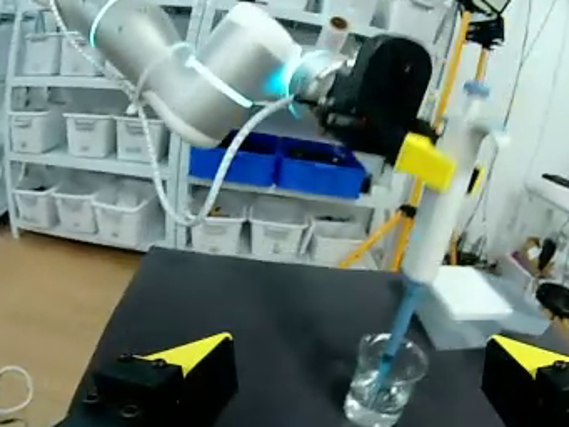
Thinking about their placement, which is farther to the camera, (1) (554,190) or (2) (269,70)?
(1) (554,190)

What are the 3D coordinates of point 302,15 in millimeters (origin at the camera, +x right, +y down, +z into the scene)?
(43, -892, 1423)

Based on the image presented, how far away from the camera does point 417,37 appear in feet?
4.828

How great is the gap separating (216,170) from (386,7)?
1161 millimetres

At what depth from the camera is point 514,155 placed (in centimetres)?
222.0

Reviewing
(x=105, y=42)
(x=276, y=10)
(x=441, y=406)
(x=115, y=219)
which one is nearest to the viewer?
(x=441, y=406)

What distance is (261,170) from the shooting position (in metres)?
1.654

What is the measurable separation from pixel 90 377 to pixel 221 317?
0.190m

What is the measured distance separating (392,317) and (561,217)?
2790 millimetres

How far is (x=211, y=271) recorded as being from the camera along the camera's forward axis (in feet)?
1.766

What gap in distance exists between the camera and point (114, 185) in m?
1.907

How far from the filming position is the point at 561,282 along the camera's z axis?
188.5cm

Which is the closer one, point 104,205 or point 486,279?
point 486,279

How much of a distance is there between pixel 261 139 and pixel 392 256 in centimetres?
102.9

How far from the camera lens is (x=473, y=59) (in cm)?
194.1

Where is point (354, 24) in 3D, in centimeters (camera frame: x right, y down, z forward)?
(28.6, -88.3, 145.0)

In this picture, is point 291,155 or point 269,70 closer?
point 269,70

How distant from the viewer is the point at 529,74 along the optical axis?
6.503ft

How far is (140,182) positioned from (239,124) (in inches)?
69.09

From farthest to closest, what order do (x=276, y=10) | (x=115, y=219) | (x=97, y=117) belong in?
(x=115, y=219) → (x=97, y=117) → (x=276, y=10)

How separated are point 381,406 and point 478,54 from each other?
93.77 inches

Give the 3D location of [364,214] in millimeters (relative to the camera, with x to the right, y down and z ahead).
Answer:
(508, 4, 2205)

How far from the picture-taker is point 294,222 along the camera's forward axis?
200.8cm
